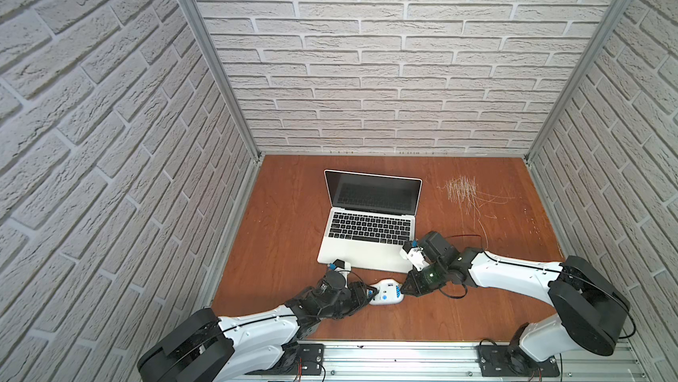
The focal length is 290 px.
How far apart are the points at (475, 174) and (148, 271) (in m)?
1.09
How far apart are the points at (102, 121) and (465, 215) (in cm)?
100.9
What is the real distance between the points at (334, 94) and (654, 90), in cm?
90.6
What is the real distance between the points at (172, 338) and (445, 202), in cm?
87.6
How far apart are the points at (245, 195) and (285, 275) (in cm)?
41.0
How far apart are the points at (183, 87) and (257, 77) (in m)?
0.25
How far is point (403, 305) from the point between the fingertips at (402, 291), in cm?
4.4
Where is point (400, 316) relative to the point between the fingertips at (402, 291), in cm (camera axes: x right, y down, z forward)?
-0.5, 6.9, -0.9
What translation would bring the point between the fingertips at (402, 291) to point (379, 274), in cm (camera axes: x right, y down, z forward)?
-6.7, -2.7, 6.8
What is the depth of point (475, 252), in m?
0.65
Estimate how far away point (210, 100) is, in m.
0.94
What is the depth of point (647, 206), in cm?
72.4
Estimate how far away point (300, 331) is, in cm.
62.9
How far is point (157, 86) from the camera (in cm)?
70.7
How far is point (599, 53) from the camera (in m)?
0.89
